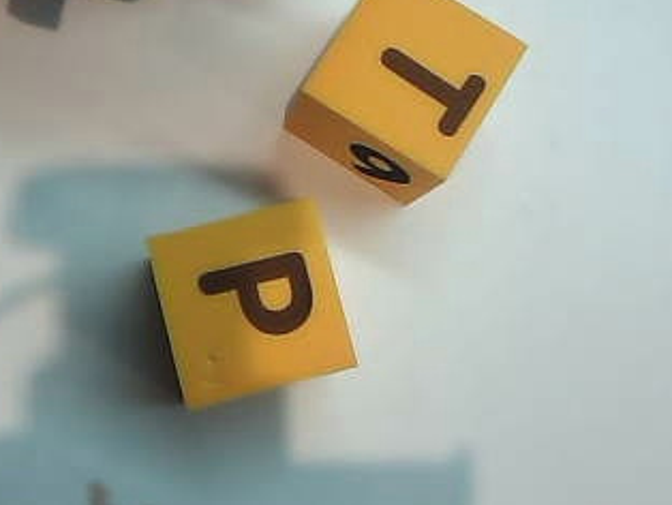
Question: The point at (x=78, y=405) — depth?
(A) 31.5 cm
(B) 18.5 cm
Answer: (A) 31.5 cm

Question: I want to know how far the point at (x=469, y=212) is from the camera.
(A) 18.2 cm
(B) 34.3 cm
Answer: (B) 34.3 cm

Question: In this picture, how far from the camera is the point at (x=217, y=322)?
(A) 38.8 cm
(B) 27.5 cm
Answer: (B) 27.5 cm

Question: Tell me how far it is between the point at (x=559, y=48) and the point at (x=217, y=322).
(A) 39.9 cm
(B) 16.6 cm
(C) 61.8 cm
(D) 25.7 cm
Answer: (B) 16.6 cm

Question: I want to know how far the point at (x=611, y=448) is from the camera.
(A) 312.6 cm
(B) 71.5 cm
(C) 34.2 cm
(D) 149.5 cm
Answer: (C) 34.2 cm

